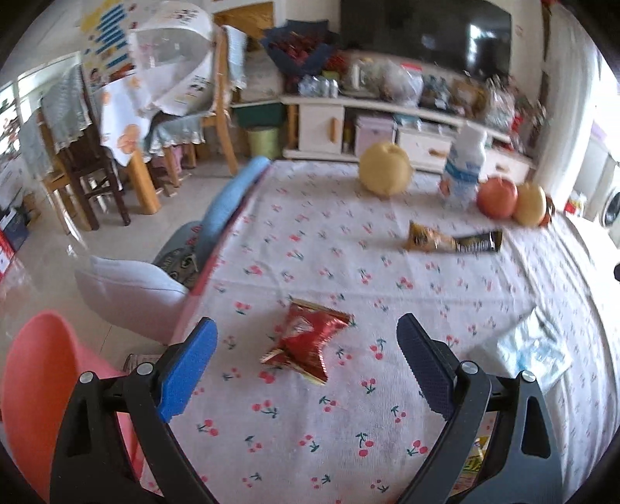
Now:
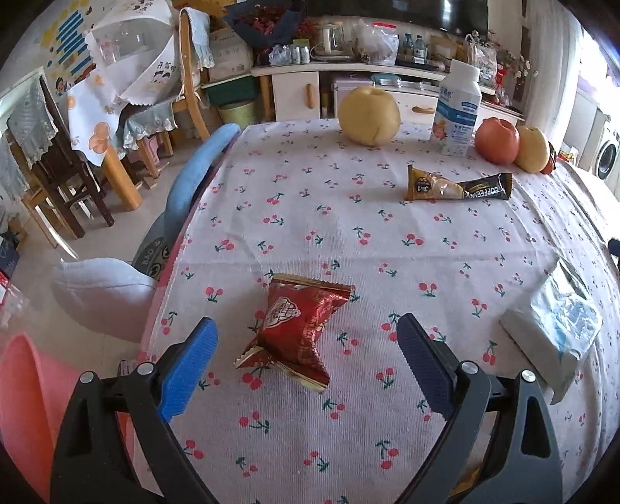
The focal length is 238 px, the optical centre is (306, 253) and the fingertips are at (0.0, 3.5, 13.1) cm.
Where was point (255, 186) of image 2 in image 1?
[282, 222]
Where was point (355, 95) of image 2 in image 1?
[374, 151]
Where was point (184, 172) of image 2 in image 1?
[220, 198]
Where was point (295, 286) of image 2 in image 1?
[309, 310]
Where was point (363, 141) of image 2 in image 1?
[376, 191]
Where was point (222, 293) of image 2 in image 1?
[249, 308]
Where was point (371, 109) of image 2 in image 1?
[386, 165]
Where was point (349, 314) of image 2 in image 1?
[347, 336]
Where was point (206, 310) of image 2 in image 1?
[234, 320]
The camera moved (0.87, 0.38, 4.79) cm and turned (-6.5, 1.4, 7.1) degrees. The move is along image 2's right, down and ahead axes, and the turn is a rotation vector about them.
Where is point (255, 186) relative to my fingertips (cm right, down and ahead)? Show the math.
Same point in image 1: (282, 222)
Lens distortion: too large to triangulate
Depth by eye ≈ 23.4 cm
Right of the camera ≈ -5.2 cm
Down from the camera ≈ -6.9 cm
From the fingertips = (right, down, depth) − fingertips = (-5.2, -6.9, 23.4) − (0.0, 3.5, 13.1) = (-5.2, -10.4, 10.3) cm
Would the fingertips close on that exact spot? no
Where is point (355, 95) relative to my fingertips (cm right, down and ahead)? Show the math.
Same point in image 1: (374, 151)
Lens distortion: too large to triangulate
Depth by eye ≈ 23.5 cm
Right of the camera ≈ 5.8 cm
Down from the camera ≈ -18.8 cm
From the fingertips = (right, down, depth) − fingertips = (5.8, -18.8, 23.5) − (0.0, 3.5, 13.1) = (5.8, -22.3, 10.4) cm
Would the fingertips close on that exact spot? no
